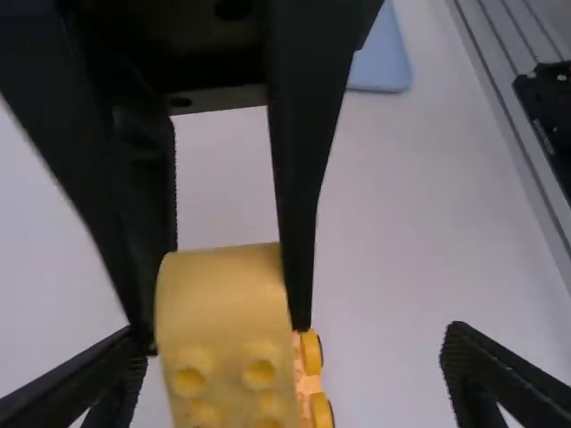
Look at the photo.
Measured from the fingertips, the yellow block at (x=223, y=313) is 0.025 metres away.
